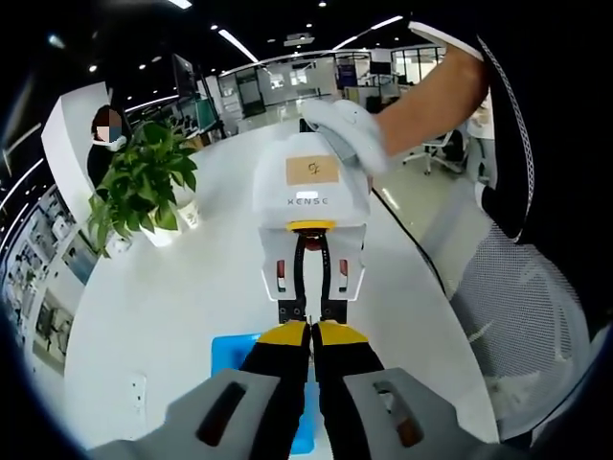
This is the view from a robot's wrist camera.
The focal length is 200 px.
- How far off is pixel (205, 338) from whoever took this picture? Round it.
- The camera is 28 cm from pixel (205, 338).
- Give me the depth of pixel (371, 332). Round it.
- That's 26 cm.
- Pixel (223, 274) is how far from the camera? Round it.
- It's roughly 39 cm from the lens.
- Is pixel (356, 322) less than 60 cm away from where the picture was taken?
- yes
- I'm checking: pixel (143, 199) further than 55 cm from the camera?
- no
